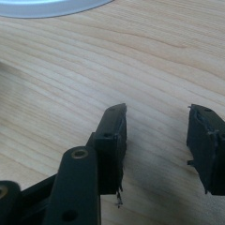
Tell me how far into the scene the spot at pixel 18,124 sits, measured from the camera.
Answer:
Roughly 0.130 metres
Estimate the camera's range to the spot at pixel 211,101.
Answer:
Roughly 0.121 metres
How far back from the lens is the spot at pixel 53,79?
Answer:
Roughly 0.146 metres
